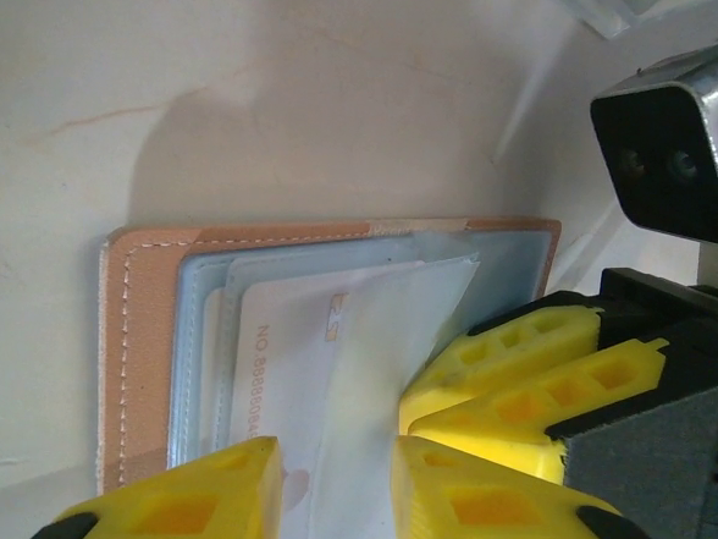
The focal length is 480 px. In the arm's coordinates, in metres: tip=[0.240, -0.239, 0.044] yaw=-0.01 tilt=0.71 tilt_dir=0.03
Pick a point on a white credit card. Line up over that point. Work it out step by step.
White credit card: pixel (285, 380)
Spot straight below the gripper: (264, 399)
Gap right in the picture ≈ 0.006 m
Gap up in the picture ≈ 0.002 m
Picture right, in the arm's axes = (cos(yaw), sin(yaw)) = (cos(-0.01), sin(-0.01)) = (1.000, -0.010)
Picture up, in the arm's axes = (-sin(yaw), cos(yaw)) = (0.010, 1.000)
Move = gap right · picture right + gap up · picture up = 0.006 · (1.000, -0.010) + 0.002 · (0.010, 1.000) = (0.006, 0.002) m
Target = tip + move = (0.240, -0.239) + (0.006, 0.002) = (0.246, -0.237) m
Length of the move = √(0.006² + 0.002²) = 0.006 m
Lined up before the move (within 0.02 m)? 0.006 < 0.02, so yes
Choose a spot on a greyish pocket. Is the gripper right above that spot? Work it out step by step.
Greyish pocket: pixel (211, 357)
Spot straight below the gripper: (264, 399)
Gap right in the picture ≈ -0.011 m
Gap up in the picture ≈ 0.016 m
Picture right, in the arm's axes = (cos(yaw), sin(yaw)) = (cos(-0.01), sin(-0.01)) = (1.000, -0.010)
Picture up, in the arm's axes = (-sin(yaw), cos(yaw)) = (0.010, 1.000)
Move = gap right · picture right + gap up · picture up = -0.011 · (1.000, -0.010) + 0.016 · (0.010, 1.000) = (-0.011, 0.016) m
Target = tip + move = (0.240, -0.239) + (-0.011, 0.016) = (0.229, -0.223) m
Length of the move = √((-0.011)² + 0.016²) = 0.019 m
Lined up (within 0.02 m)? 0.019 < 0.02, so yes
